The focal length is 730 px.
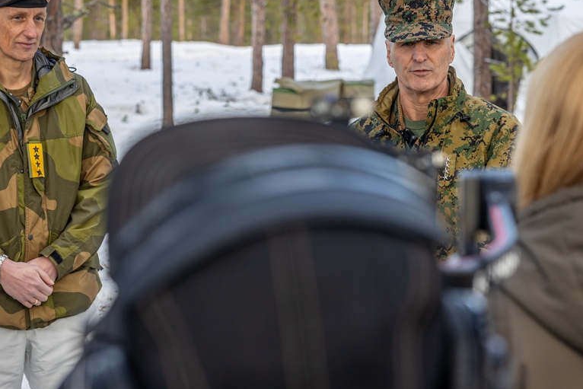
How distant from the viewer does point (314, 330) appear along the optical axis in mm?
789

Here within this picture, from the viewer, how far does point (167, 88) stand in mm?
15878

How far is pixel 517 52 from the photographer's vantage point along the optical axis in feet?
26.8

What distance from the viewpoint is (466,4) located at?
1585 centimetres

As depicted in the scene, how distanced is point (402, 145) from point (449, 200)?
29 centimetres

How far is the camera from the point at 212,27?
60.2 m

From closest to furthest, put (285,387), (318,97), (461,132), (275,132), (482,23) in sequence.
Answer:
1. (285,387)
2. (275,132)
3. (318,97)
4. (461,132)
5. (482,23)

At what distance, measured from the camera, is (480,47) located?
970 centimetres

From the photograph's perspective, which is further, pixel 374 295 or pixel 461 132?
pixel 461 132

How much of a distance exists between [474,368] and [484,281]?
262 mm

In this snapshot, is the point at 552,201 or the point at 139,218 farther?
the point at 552,201

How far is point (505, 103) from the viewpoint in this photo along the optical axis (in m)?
12.4

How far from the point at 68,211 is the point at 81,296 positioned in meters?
0.37

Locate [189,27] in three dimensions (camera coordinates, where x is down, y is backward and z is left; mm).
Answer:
(-12002, -52402, 7320)

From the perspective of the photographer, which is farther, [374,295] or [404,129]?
[404,129]

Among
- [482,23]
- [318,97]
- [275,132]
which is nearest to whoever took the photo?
[275,132]

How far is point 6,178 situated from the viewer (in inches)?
114

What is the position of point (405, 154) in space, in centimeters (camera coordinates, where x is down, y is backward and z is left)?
(-6, -111, -17)

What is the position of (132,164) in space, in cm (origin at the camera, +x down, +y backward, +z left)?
(-4, -98, 22)

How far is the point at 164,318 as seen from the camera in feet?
2.62

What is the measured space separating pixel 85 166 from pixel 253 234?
2519 mm

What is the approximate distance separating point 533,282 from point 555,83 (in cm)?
38

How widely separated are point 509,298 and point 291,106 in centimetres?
60
